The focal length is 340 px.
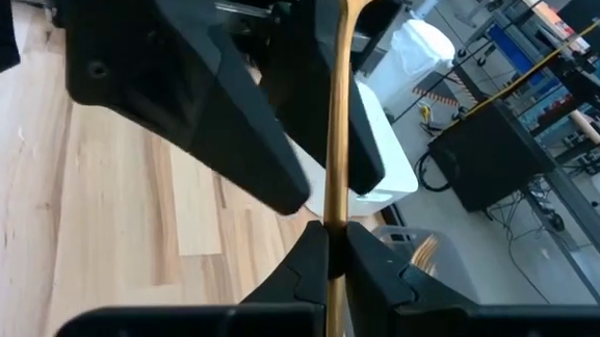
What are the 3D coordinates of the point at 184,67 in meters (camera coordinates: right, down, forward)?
(-0.031, -0.027, 0.092)

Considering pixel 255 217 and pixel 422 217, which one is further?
pixel 422 217

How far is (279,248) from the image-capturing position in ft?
1.224

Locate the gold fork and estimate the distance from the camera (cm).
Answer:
(335, 111), 10.2 cm

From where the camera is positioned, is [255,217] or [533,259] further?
[533,259]

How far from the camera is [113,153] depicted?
1.115 ft

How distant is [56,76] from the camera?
0.357 metres

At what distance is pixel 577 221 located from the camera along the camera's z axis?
2.115 metres

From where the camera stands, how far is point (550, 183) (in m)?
2.218

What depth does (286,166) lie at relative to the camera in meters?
0.084

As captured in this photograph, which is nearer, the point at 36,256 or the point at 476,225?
the point at 36,256

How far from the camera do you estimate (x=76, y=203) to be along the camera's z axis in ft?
0.965

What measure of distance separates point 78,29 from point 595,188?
3.982m

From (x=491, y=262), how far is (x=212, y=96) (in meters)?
2.452

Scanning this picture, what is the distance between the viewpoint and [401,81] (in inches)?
83.06

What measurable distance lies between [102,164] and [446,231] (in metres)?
2.078

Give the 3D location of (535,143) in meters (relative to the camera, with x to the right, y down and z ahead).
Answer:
(1.502, -0.162, 2.112)

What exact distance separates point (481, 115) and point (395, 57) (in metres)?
0.680
